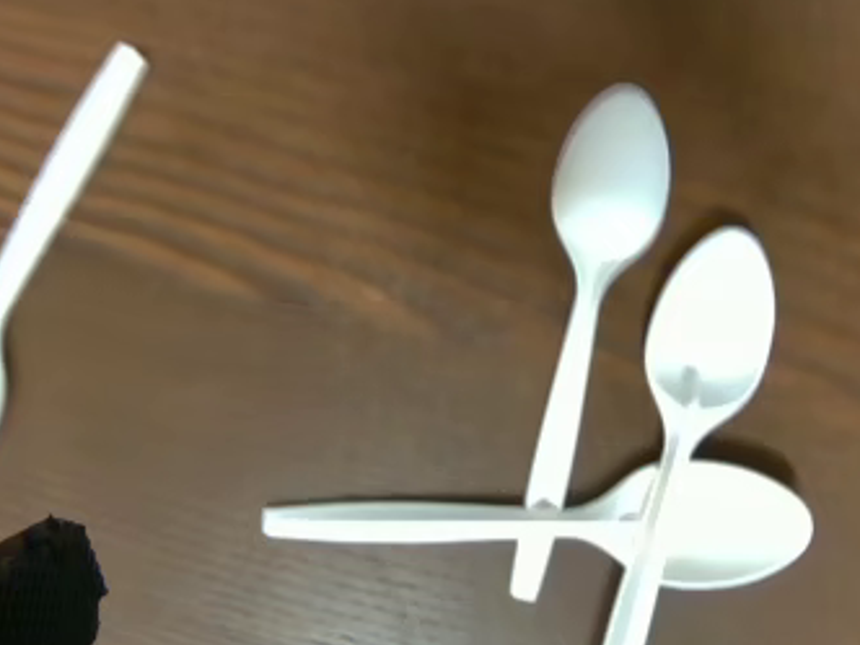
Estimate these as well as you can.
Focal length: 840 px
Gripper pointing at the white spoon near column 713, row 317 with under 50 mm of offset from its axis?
no
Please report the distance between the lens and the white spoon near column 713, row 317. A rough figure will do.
~270 mm
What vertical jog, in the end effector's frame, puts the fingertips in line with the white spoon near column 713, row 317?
down by 60 mm
